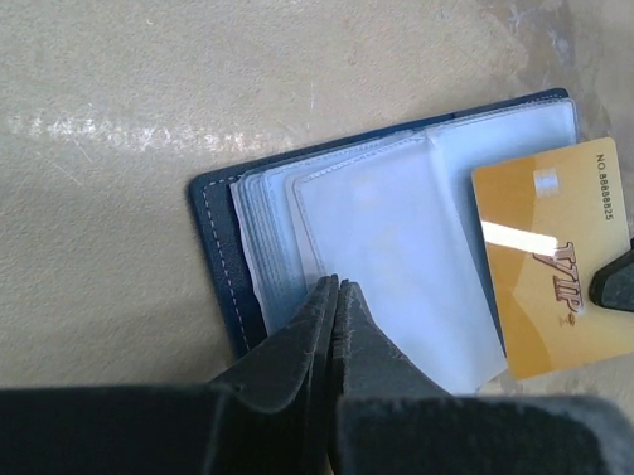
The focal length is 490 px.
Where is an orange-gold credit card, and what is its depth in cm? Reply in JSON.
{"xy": [551, 208], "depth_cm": 17.9}
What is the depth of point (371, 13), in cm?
17.2
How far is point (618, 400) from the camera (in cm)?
31.1
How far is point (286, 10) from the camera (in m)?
0.152
